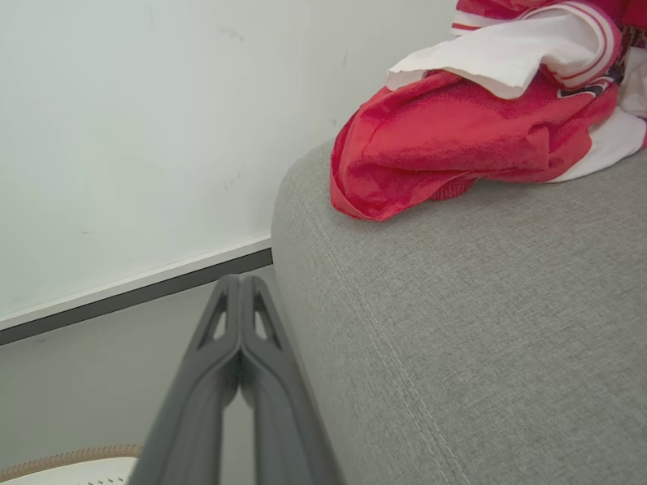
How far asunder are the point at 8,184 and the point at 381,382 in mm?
676

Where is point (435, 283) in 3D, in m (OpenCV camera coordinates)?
(0.066, 0.025, 0.256)

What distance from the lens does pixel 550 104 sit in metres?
0.270

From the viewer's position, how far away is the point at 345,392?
27.0 cm

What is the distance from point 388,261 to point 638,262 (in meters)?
0.128

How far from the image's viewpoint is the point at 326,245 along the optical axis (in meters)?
0.335

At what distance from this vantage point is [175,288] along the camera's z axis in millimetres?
787

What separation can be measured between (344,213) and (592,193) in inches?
6.21

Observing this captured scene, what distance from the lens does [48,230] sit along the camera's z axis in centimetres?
64.1

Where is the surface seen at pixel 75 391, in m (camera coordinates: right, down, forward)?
(-0.446, 0.270, 0.632)

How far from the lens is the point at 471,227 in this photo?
0.276 m

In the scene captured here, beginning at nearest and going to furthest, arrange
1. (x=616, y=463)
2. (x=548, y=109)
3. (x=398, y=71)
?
(x=616, y=463), (x=548, y=109), (x=398, y=71)

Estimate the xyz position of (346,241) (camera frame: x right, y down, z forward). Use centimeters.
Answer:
(1.7, -0.1, 32.1)

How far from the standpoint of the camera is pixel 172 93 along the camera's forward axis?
0.592 meters

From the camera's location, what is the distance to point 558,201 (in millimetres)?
270

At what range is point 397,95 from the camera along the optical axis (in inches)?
11.96

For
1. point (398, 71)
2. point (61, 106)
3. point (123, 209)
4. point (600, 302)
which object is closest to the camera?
point (600, 302)

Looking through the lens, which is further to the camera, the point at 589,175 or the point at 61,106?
the point at 61,106

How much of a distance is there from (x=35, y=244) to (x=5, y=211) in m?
0.079

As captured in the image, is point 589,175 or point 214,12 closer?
point 589,175

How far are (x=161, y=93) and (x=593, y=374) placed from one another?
2.011ft

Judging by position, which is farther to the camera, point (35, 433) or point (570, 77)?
point (35, 433)

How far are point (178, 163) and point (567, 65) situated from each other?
0.553 meters
